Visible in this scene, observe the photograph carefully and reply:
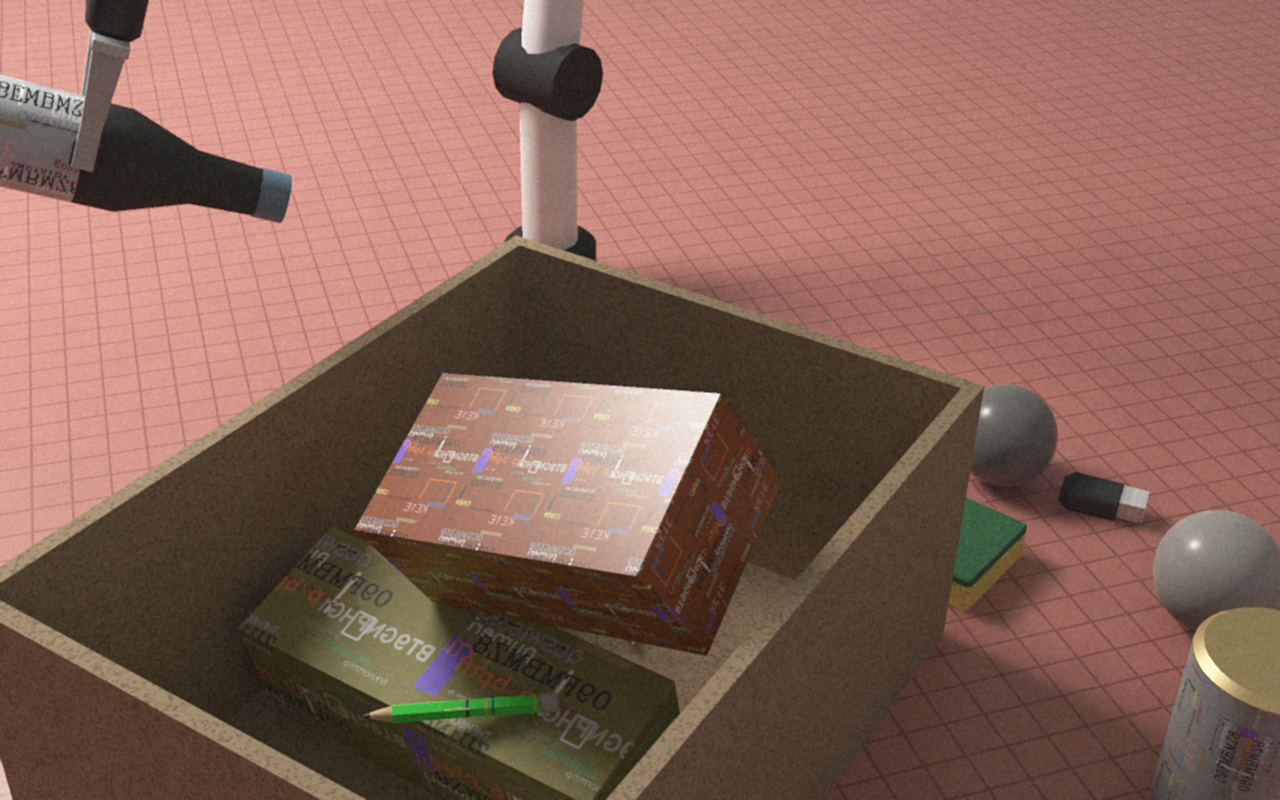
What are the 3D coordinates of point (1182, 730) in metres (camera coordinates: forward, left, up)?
(0.750, -0.261, -0.159)

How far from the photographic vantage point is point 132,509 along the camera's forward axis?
71.9cm

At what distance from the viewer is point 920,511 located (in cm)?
77.9

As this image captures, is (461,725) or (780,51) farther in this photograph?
(780,51)

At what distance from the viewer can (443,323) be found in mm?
889

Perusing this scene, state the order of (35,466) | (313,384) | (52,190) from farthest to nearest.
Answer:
(35,466)
(52,190)
(313,384)

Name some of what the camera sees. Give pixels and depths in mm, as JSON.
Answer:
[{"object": "pencil", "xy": [467, 708], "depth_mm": 717}, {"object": "box", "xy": [427, 651], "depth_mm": 760}]

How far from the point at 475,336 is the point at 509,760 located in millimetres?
294

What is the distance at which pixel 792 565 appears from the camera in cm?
93.1

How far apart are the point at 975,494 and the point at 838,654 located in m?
0.31

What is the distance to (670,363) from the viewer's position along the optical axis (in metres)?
0.91

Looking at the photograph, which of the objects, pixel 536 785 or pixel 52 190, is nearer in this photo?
pixel 536 785

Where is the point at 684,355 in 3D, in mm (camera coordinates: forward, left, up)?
(900, -26, 26)

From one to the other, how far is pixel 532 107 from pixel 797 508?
16.05 inches

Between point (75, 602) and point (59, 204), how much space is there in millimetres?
730

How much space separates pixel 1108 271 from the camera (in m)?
1.28

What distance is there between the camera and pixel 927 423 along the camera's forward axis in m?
0.83

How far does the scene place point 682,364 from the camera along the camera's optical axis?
2.968 ft
